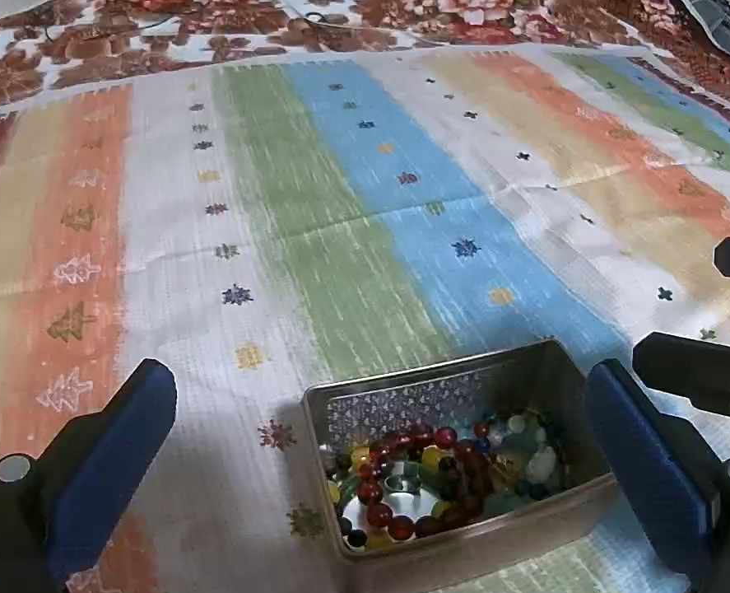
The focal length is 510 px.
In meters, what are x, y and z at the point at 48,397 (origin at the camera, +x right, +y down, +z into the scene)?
(-0.206, 0.073, 0.282)

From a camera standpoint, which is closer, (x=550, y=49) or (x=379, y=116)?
(x=379, y=116)

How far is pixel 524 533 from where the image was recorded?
0.656 feet

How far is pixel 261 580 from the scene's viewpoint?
22.1 cm

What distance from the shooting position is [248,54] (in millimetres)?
721

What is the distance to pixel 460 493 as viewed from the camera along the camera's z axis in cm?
25.5

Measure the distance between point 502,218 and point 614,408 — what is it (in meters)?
0.380

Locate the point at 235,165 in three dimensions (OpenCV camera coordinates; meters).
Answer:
(-0.134, -0.133, 0.497)

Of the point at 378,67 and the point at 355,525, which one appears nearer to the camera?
the point at 355,525

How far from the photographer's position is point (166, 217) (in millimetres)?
430

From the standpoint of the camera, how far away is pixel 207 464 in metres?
0.267

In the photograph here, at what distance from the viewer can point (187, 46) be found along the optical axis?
2.432 ft

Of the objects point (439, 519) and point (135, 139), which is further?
point (135, 139)

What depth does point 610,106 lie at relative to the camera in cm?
67.6

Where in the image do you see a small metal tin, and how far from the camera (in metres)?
[542, 522], 0.198 metres

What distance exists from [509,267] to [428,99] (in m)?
0.333

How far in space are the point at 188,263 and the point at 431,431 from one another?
232 mm

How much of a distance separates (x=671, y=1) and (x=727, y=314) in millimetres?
1147
